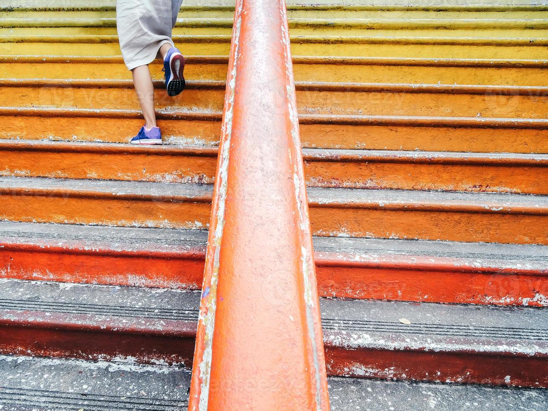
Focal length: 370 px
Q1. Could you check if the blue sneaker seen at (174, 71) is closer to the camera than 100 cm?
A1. No.

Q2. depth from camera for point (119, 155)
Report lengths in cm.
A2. 169 cm.

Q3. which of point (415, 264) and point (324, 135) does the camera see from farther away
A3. Point (324, 135).

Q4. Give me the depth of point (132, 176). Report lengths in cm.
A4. 172 cm.

